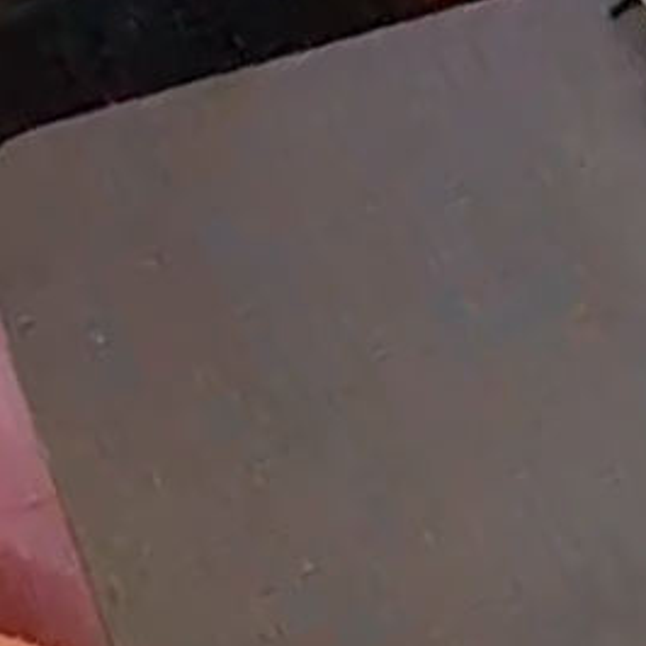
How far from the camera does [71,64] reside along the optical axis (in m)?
0.560

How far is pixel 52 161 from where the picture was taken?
439 mm

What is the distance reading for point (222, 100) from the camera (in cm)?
44.8

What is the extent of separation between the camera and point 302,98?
449mm

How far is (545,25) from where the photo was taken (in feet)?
1.546

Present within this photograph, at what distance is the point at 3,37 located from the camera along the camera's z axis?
1.753 ft

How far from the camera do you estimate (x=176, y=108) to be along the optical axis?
17.48 inches

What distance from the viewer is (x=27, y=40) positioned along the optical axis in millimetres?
537
